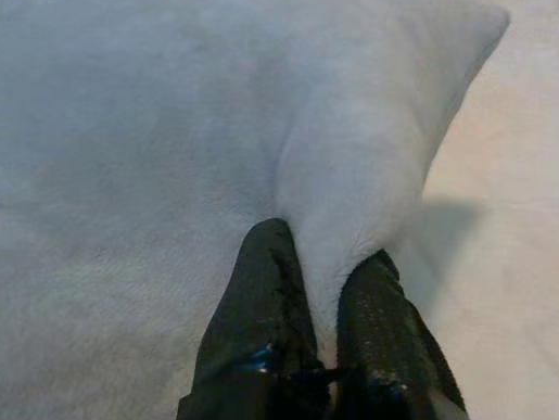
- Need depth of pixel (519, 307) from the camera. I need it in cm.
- 28.8 cm or so.
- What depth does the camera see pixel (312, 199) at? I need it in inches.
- Somewhere near 3.3 in.
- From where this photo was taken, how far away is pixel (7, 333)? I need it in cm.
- 8.5 cm.
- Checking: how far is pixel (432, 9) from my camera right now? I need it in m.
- Pixel (432, 9) sits about 0.176 m away.
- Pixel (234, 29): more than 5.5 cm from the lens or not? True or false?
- True.
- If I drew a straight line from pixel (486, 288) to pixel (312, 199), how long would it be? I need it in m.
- I'd say 0.267 m.
